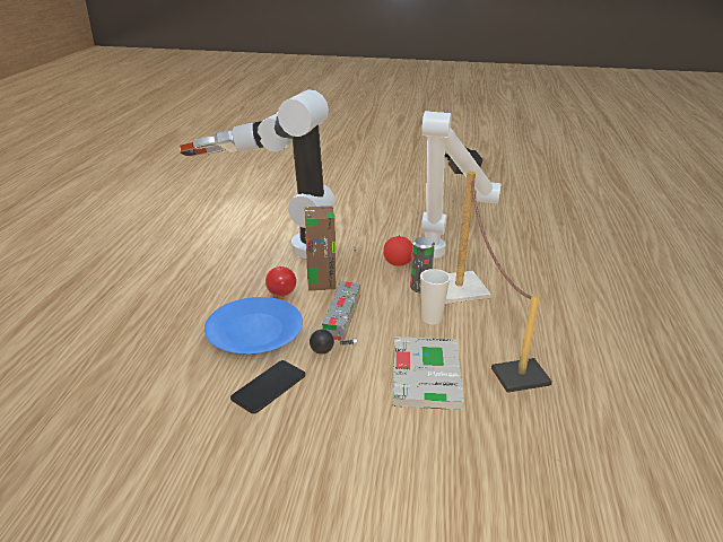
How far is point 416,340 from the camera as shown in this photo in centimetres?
131.5

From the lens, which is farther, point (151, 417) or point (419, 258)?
point (419, 258)

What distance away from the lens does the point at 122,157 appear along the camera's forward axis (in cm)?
231.5

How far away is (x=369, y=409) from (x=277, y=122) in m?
0.812

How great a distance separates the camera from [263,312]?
1.428 meters

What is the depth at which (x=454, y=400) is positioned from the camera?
115.6 centimetres

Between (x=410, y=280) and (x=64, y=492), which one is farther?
(x=410, y=280)

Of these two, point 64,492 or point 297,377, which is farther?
point 297,377

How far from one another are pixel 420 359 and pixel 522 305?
35.8 centimetres

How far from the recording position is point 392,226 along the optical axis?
1.837 metres

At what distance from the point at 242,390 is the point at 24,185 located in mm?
1370

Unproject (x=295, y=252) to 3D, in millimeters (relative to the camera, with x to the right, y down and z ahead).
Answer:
(-180, -51, 1662)

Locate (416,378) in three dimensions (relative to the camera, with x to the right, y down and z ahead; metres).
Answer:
(0.109, 0.214, 1.207)

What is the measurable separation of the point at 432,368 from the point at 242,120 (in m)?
1.871

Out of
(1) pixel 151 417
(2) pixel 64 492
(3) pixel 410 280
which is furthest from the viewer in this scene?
(3) pixel 410 280

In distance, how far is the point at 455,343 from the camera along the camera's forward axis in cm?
130.7

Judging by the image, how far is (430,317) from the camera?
1.392 m

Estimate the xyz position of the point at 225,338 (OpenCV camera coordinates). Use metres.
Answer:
(-0.299, 0.148, 1.338)

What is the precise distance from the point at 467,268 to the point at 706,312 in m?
0.579

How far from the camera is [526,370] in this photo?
1.241m

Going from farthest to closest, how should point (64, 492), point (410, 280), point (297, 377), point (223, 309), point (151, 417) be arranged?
1. point (410, 280)
2. point (223, 309)
3. point (297, 377)
4. point (151, 417)
5. point (64, 492)

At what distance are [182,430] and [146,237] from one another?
80.9 centimetres

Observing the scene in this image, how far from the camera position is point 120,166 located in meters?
2.234
